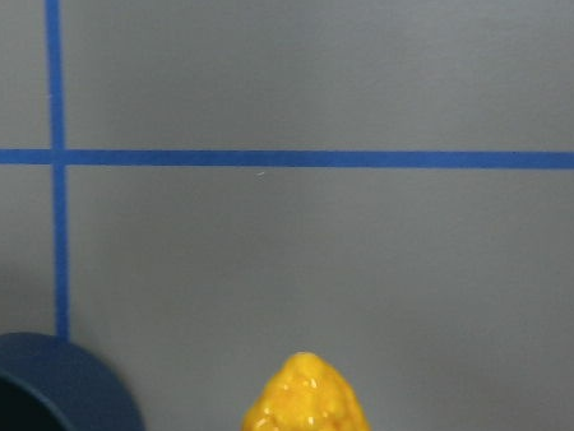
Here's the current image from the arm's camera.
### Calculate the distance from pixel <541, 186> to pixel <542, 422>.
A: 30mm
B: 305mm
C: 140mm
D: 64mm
C

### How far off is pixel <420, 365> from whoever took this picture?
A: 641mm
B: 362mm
B

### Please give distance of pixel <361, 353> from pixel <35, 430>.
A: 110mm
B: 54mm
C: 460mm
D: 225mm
D

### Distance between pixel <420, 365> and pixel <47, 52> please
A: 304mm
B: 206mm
A

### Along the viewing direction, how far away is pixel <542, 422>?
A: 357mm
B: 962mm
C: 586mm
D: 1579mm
A

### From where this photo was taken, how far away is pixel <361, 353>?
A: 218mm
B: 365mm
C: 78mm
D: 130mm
B

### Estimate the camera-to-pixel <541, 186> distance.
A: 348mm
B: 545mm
A

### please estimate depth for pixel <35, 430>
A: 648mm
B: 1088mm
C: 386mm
C

